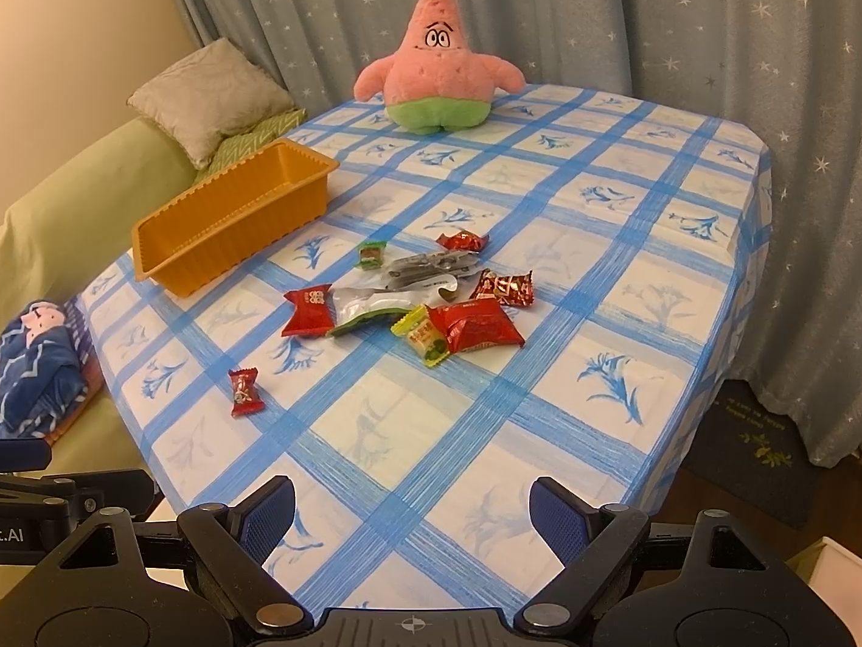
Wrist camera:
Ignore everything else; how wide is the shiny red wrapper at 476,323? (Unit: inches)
roughly 1.4in
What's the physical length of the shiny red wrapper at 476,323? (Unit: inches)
around 2.2in
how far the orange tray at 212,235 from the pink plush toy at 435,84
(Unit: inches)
Approximately 14.6in.
